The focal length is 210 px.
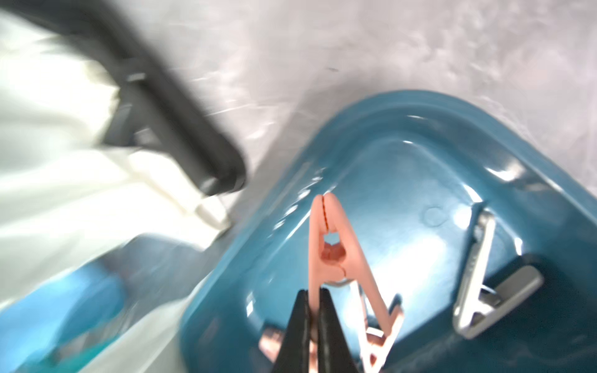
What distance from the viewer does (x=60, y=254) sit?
0.157m

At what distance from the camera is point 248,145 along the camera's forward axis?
185 mm

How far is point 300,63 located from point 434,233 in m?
0.149

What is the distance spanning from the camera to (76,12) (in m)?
0.180

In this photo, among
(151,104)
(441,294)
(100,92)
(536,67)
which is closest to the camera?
(536,67)

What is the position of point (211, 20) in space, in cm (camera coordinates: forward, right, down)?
(17.8, -8.3, -12.9)

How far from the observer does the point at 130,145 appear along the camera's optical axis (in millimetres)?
210

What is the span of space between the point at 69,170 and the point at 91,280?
6.41 inches

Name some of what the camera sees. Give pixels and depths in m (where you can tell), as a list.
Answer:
- pink clothespin [330, 246]
- dark blue tray [403, 145]: 0.141 m

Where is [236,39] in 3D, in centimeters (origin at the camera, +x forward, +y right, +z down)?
(17.2, -5.9, -11.0)

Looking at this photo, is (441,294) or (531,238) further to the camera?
(441,294)

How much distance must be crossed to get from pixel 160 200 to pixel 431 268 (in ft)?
0.795

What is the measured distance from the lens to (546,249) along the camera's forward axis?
12.1 cm

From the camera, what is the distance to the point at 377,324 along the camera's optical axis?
162 millimetres

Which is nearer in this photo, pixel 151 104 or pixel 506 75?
pixel 506 75

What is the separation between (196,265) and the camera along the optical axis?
23.8 cm

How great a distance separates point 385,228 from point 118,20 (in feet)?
0.943

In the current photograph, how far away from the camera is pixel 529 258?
0.126m
